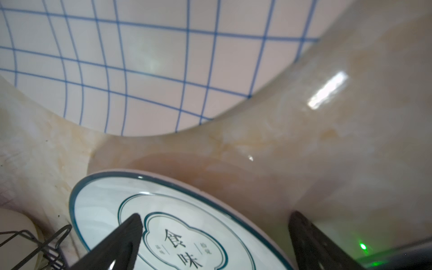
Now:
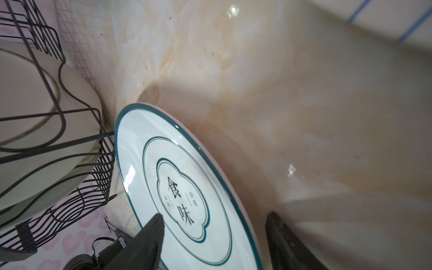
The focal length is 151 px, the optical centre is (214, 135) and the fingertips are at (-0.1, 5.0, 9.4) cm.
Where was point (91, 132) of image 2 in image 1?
[30, 252]
